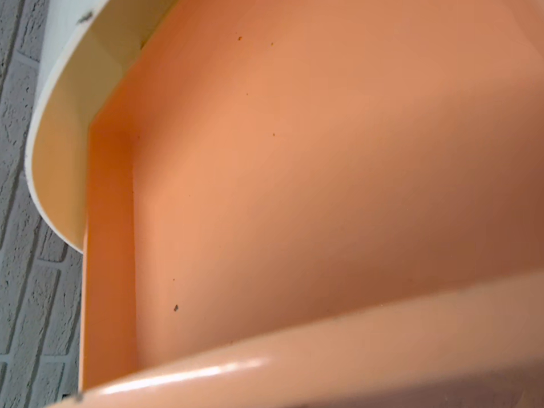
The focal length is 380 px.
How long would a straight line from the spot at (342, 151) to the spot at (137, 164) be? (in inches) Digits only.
4.0

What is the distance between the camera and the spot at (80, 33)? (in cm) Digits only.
10.1

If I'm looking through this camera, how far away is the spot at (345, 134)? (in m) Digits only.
0.113

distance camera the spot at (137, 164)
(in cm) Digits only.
17.3

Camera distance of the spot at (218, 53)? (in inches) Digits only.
5.8

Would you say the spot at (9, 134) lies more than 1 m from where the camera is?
no

